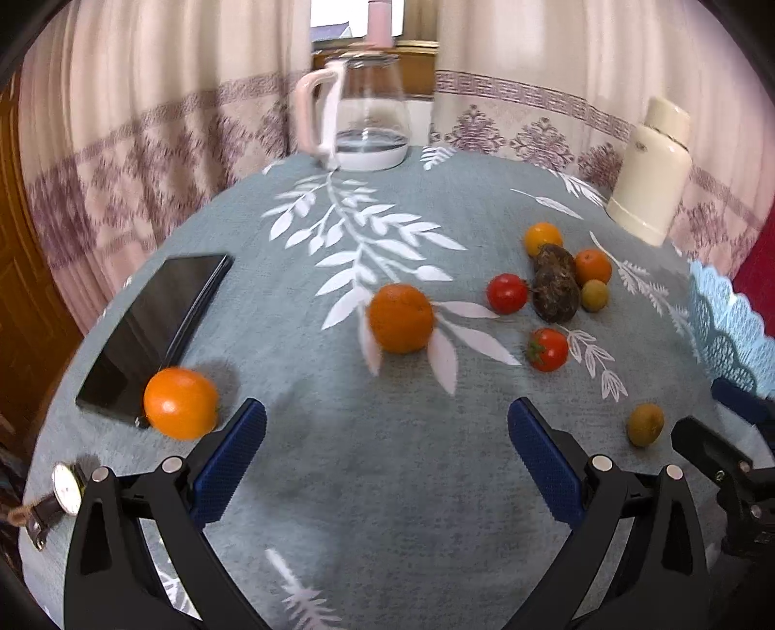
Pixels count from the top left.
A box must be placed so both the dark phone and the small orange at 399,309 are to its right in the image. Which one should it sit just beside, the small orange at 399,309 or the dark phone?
the dark phone

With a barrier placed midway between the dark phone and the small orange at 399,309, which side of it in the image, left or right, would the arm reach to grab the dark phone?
left

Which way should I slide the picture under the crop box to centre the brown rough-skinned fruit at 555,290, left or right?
left

